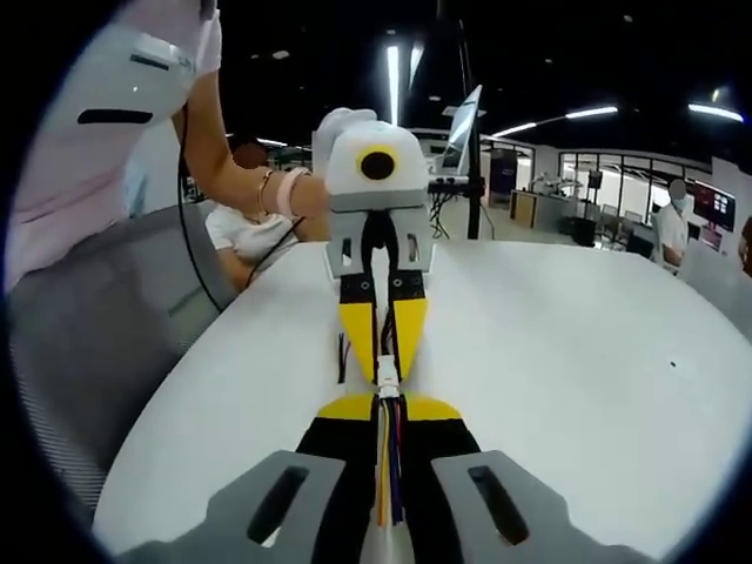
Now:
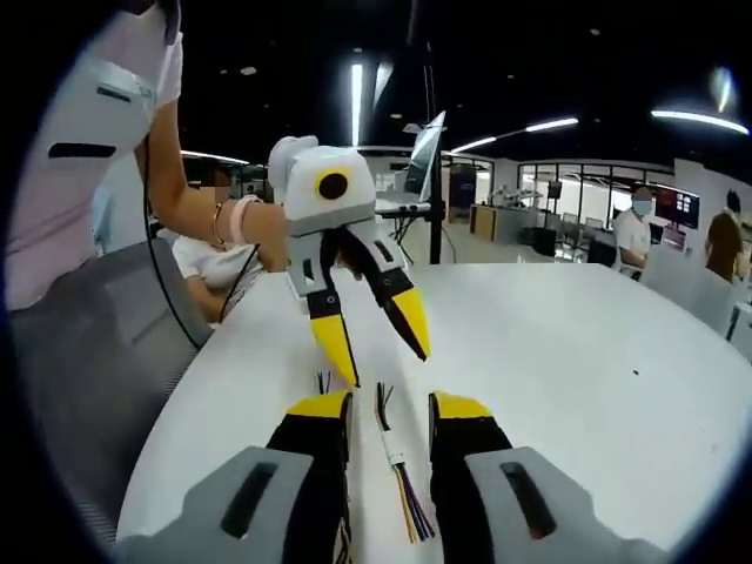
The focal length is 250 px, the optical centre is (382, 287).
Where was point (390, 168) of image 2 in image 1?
[431, 151]
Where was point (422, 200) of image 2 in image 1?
[460, 173]
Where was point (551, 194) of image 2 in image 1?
[592, 184]
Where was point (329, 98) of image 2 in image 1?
[366, 80]
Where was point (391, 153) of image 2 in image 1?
[431, 136]
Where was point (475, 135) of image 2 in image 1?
[515, 120]
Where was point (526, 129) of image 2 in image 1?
[566, 116]
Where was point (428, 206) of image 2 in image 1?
[466, 179]
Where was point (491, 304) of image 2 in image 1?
[527, 283]
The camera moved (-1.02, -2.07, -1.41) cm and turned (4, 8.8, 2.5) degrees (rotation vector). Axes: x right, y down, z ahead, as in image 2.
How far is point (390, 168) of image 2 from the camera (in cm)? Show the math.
Match in image 1: (431, 151)
Lens distortion: too large to triangulate
Depth ≈ 527.8 cm
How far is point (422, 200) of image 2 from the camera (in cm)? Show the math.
Match in image 1: (460, 173)
Lens distortion: too large to triangulate
Depth ≈ 55.7 cm
